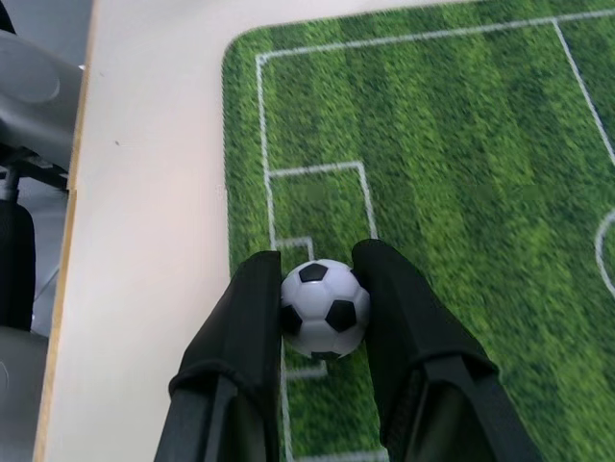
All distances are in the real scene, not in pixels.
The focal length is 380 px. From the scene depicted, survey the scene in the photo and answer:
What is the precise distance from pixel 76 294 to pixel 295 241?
6.6 centimetres

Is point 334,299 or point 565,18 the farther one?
point 565,18

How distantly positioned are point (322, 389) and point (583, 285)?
7.6 cm

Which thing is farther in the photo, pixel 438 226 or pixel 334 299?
pixel 438 226

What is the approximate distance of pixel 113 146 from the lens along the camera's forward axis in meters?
0.130

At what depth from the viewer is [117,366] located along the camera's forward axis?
0.354ft

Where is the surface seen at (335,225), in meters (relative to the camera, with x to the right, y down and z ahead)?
(0.010, -0.001, 0.116)

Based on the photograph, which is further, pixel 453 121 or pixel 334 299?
pixel 453 121

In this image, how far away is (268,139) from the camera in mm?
129

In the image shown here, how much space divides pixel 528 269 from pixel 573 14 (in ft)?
0.322

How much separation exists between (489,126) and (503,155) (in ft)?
0.036

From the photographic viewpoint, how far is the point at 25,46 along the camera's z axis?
32.1cm

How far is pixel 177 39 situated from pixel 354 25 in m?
0.068

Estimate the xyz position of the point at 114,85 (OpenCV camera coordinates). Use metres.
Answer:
(-0.069, -0.054, 0.139)

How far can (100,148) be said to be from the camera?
12.9 cm

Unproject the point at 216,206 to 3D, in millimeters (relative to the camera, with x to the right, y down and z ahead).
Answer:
(-28, -8, 123)

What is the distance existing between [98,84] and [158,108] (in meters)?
0.024

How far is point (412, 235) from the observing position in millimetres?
113

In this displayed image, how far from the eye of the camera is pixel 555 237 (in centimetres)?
10.8

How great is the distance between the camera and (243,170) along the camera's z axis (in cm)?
12.5

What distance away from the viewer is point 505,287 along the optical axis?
0.343 ft
